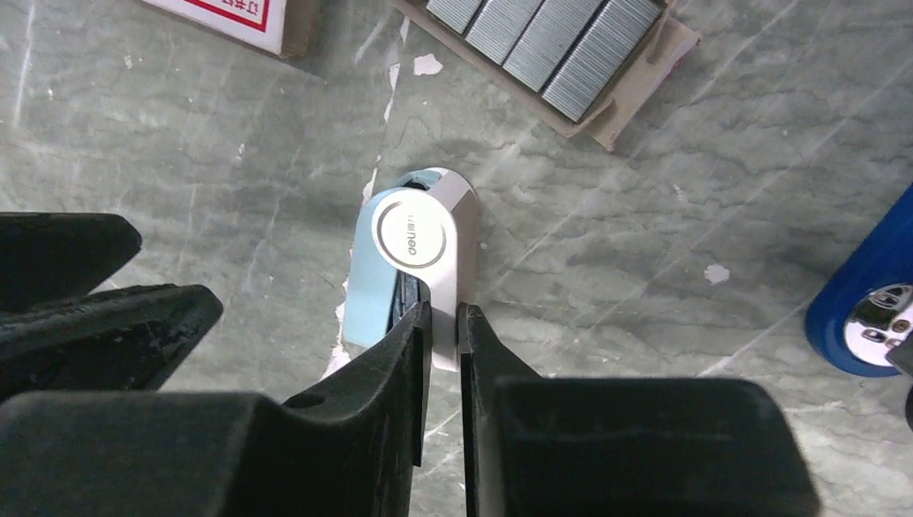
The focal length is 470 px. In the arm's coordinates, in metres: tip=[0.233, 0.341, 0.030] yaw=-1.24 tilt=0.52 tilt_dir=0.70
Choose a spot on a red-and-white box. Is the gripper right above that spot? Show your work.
Red-and-white box: at (264, 22)
Going straight down, the gripper lands at: (447, 314)
Error right in the picture ≈ -0.051 m
Error up in the picture ≈ 0.085 m
Picture right, in the arm's axes = (cos(yaw), sin(yaw)) = (cos(-1.24), sin(-1.24)) = (0.325, -0.946)
Picture up, in the arm's axes = (-sin(yaw), cos(yaw)) = (0.946, 0.325)
Move = error right · picture right + error up · picture up = -0.051 · (0.325, -0.946) + 0.085 · (0.946, 0.325) = (0.064, 0.076) m
Target = tip + move = (0.233, 0.341) + (0.064, 0.076) = (0.297, 0.417) m
Length of the move = √(0.064² + 0.076²) = 0.099 m
Lined up (within 0.02 m)? 0.099 ≥ 0.02, so no
